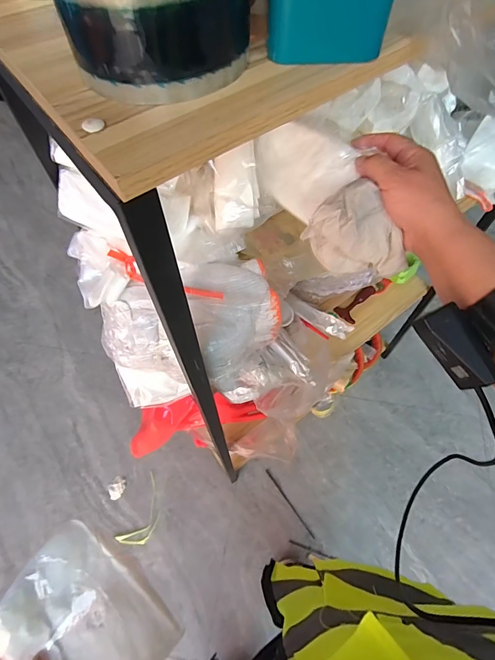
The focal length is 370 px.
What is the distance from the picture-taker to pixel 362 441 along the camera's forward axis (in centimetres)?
123.1

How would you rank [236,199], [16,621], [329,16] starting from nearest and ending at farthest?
[329,16] → [16,621] → [236,199]

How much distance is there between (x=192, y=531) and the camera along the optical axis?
115.9 centimetres

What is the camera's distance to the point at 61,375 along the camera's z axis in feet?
4.695

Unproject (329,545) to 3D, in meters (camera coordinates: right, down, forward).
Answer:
(0.244, 0.641, 1.148)

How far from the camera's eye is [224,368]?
1.428ft

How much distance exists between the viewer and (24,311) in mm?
1534

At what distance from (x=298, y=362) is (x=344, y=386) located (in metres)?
0.757

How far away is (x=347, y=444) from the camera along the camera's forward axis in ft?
4.206

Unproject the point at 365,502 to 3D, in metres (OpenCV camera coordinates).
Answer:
(0.363, 0.530, 1.178)

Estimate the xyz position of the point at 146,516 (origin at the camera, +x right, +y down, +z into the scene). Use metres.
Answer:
(-0.322, 0.591, 1.202)

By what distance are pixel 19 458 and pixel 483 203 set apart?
153.2 centimetres

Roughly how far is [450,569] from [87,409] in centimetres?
127.8

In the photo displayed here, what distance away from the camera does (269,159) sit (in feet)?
1.324

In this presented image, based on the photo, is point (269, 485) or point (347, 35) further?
point (269, 485)

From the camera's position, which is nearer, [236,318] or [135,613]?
[135,613]

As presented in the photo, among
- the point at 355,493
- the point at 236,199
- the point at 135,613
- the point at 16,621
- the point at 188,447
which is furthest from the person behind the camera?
the point at 188,447

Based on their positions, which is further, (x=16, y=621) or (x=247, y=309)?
(x=247, y=309)

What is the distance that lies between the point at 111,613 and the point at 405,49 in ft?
1.473

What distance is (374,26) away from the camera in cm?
18.0

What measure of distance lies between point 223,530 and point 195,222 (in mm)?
1046

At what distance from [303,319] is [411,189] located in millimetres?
257

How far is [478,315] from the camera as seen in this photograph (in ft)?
0.989
